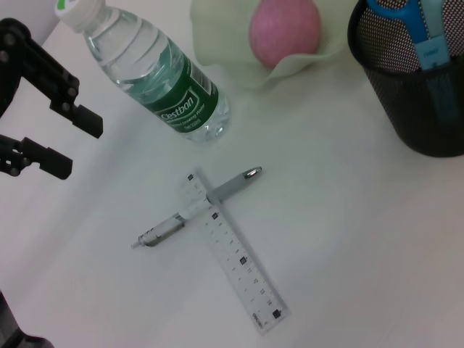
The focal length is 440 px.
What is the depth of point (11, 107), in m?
0.70
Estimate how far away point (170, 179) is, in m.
0.44
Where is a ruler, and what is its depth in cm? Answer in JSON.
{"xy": [266, 308], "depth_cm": 33.1}
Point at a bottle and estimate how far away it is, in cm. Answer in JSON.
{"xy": [141, 59], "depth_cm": 35.1}
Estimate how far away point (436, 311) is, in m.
0.27
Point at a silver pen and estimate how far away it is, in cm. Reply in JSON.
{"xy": [171, 225], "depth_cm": 40.5}
